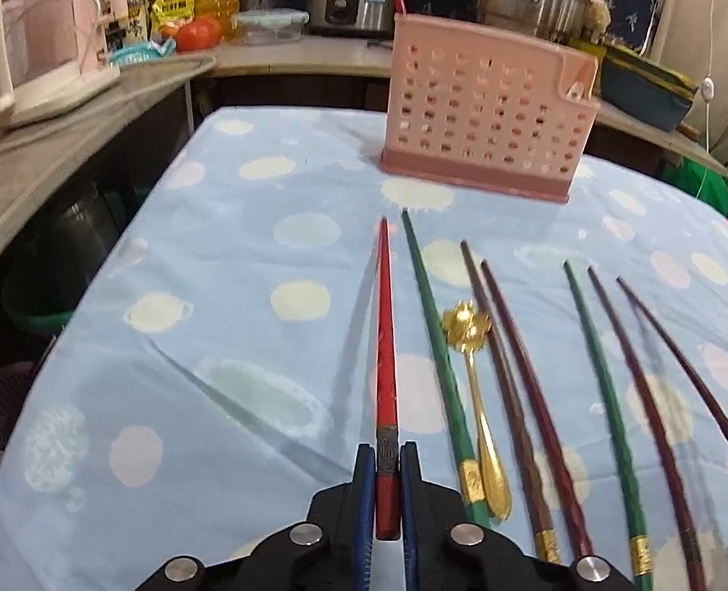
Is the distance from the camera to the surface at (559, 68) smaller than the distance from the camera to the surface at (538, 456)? no
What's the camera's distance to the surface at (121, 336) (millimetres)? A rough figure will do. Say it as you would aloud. two hundred eleven millimetres
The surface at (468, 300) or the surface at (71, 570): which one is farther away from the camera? the surface at (468, 300)
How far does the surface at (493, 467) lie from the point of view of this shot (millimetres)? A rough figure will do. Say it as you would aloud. one hundred sixty-six millimetres
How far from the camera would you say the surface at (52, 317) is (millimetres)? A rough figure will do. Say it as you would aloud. four hundred twenty-five millimetres
